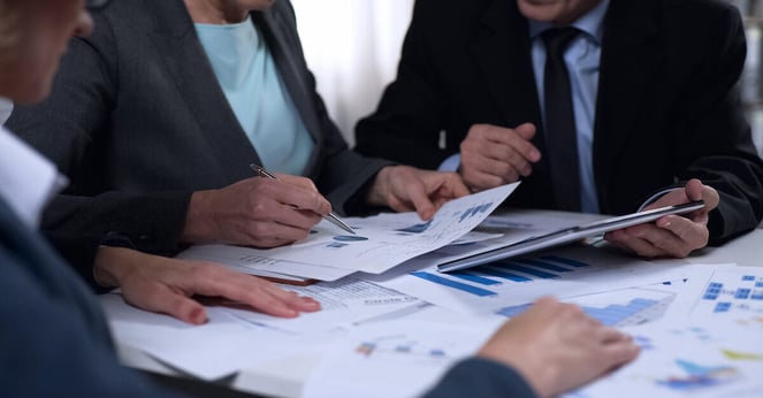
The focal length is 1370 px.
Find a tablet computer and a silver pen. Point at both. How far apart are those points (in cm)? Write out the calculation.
Tablet computer: at (566, 237), depth ~ 120.5 cm
Silver pen: at (327, 217), depth ~ 139.2 cm
Offset in the image plane ~ 21.8 cm
Depth offset = 139.2 - 120.5 = 18.7 cm
Distance = sqrt(offset in the image plane**2 + depth offset**2) = sqrt(21.8**2 + 18.7**2) = 28.7 cm
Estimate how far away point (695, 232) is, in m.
1.341
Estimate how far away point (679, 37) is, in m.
1.679
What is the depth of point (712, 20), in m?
1.681
